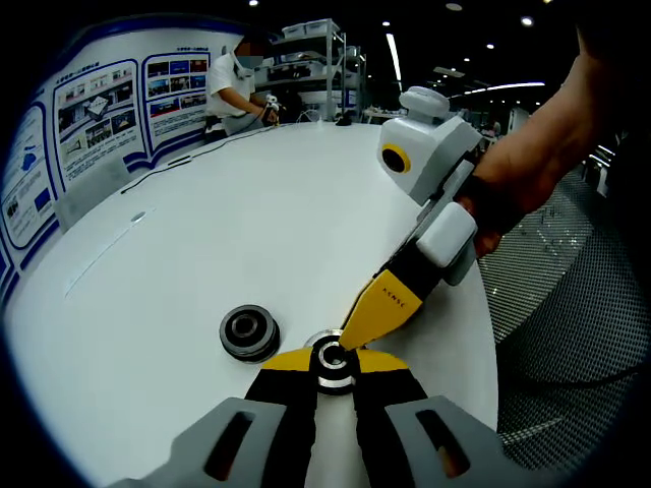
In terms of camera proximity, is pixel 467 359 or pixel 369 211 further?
pixel 369 211

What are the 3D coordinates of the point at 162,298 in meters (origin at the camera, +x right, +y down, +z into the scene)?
(-0.178, 0.051, 0.172)

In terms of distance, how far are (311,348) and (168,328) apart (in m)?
0.142

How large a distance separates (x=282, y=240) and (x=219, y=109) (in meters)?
1.443

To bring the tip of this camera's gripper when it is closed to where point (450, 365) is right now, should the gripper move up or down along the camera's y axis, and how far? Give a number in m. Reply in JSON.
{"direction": "down", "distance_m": 0.027}

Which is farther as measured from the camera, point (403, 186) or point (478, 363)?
point (403, 186)

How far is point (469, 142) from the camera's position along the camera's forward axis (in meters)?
0.116

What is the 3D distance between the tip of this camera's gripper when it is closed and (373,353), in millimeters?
22

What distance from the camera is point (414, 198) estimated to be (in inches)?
6.93

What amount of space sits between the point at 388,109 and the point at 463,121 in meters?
6.035

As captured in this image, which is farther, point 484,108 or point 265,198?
point 484,108

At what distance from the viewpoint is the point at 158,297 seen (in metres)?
0.173

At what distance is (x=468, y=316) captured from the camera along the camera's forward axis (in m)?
0.158

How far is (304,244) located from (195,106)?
2.670 meters

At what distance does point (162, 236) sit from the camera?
263mm

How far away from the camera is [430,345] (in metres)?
0.142

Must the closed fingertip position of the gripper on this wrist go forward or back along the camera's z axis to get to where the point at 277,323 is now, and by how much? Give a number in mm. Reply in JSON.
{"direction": "forward", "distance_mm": 46}

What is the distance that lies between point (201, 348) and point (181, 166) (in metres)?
0.795

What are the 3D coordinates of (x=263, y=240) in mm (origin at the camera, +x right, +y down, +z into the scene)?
(-80, -11, 247)

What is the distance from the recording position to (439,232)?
9.9 centimetres

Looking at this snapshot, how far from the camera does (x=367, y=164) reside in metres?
0.486

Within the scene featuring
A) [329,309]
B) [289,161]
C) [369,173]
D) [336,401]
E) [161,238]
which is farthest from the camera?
[289,161]

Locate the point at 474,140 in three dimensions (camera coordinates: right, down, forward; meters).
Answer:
(0.103, -0.079, 0.116)

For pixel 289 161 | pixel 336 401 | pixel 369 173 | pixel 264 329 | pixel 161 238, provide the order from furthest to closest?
pixel 289 161, pixel 369 173, pixel 161 238, pixel 264 329, pixel 336 401

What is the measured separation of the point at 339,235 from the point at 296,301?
10.5 cm

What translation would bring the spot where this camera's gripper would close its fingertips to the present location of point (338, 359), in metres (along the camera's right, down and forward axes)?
(0.001, 0.011, 0.010)

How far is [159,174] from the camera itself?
606mm
